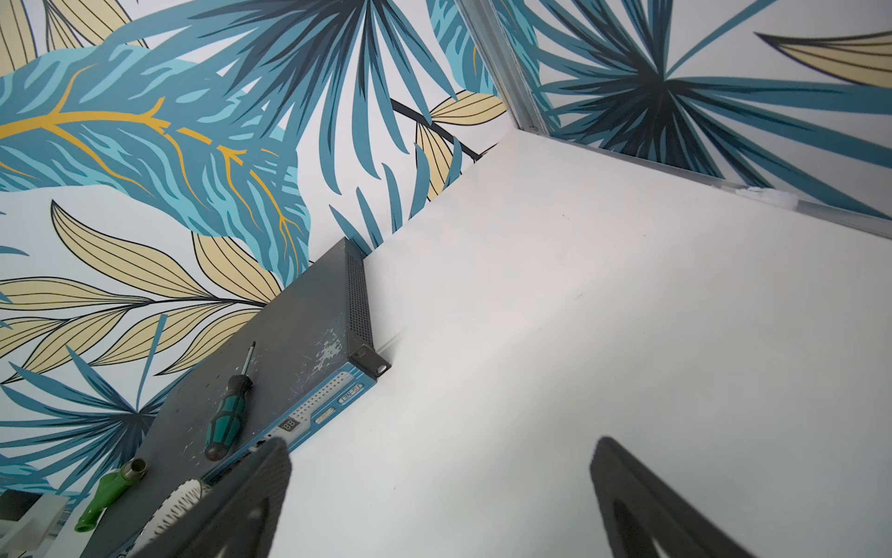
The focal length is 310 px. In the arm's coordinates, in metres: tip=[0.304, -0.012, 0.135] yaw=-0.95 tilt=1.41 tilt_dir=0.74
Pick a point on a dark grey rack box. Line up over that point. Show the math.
Dark grey rack box: at (299, 338)
Where the gripper would land: (582, 554)
Offset right in the image ≈ -0.267 m
Offset up in the image ≈ 0.222 m
Image right, in the arm's axes = (cos(yaw), sin(yaw)) = (cos(-0.95), sin(-0.95)) = (0.582, -0.813)
Image up, in the arm's axes = (-sin(yaw), cos(yaw)) = (0.813, 0.582)
Move = offset right × image right + offset up × image up = -0.267 × (0.582, -0.813) + 0.222 × (0.813, 0.582) = (0.025, 0.346) m
Goal = tip + move = (0.304, -0.012) + (0.025, 0.346) = (0.329, 0.334) m
Length of the move = √(0.025² + 0.346²) = 0.347 m
Lined up to begin with (within 0.02 m)? 0.347 ≥ 0.02, so no
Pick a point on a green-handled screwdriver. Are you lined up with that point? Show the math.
Green-handled screwdriver: at (226, 416)
Where the gripper would land: (582, 554)
Offset right in the image ≈ -0.309 m
Offset up in the image ≈ 0.128 m
Image right, in the arm's axes = (cos(yaw), sin(yaw)) = (cos(-0.95), sin(-0.95)) = (0.582, -0.813)
Image up, in the arm's axes = (-sin(yaw), cos(yaw)) = (0.813, 0.582)
Move = offset right × image right + offset up × image up = -0.309 × (0.582, -0.813) + 0.128 × (0.813, 0.582) = (-0.076, 0.326) m
Goal = tip + move = (0.304, -0.012) + (-0.076, 0.326) = (0.228, 0.314) m
Length of the move = √((-0.076)² + 0.326²) = 0.335 m
Lined up (within 0.02 m)? 0.335 ≥ 0.02, so no
